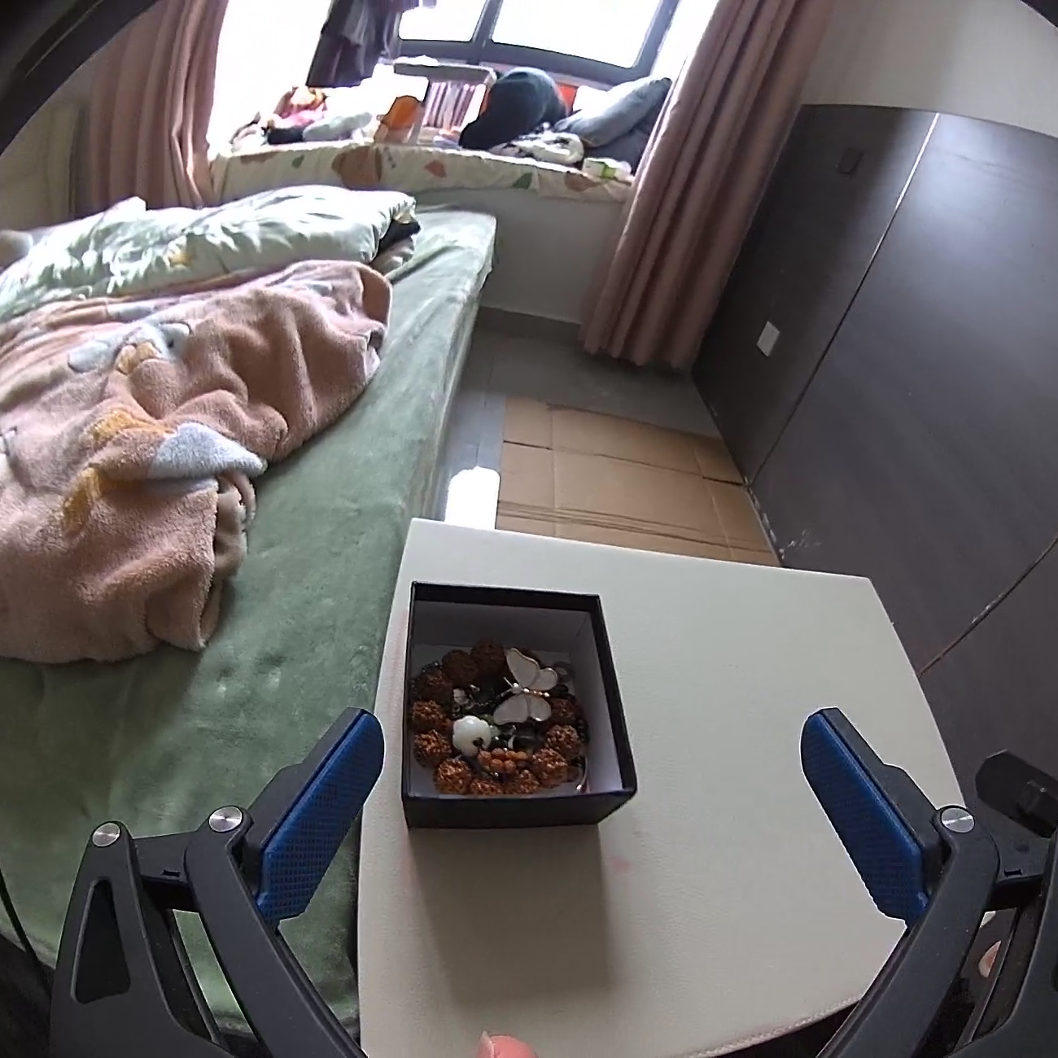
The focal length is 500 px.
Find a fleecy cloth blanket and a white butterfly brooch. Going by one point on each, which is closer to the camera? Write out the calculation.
Fleecy cloth blanket: at (185, 380), depth ≈ 29.4 cm
White butterfly brooch: at (528, 688), depth ≈ 25.6 cm
Compare the depths: 25.6 < 29.4
Closer: white butterfly brooch
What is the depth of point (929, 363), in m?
0.731
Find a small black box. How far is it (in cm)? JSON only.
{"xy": [560, 626], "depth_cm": 29.4}
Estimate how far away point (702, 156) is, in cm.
110.3
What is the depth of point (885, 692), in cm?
36.6
